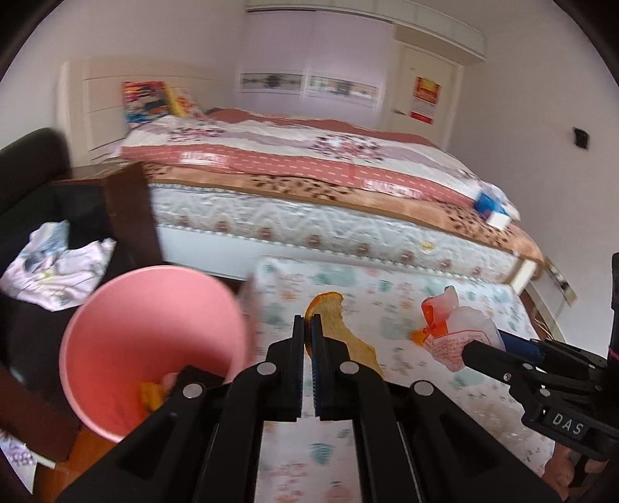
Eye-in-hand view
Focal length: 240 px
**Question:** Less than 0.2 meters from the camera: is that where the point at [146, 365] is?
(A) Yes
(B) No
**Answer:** B

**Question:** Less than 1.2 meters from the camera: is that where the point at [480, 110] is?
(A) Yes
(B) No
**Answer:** B

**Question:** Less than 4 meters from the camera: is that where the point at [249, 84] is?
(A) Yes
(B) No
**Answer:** A

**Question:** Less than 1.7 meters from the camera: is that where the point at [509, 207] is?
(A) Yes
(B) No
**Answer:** A

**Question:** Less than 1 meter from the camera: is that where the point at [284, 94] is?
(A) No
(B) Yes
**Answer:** A

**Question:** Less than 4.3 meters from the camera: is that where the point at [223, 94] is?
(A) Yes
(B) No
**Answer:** A

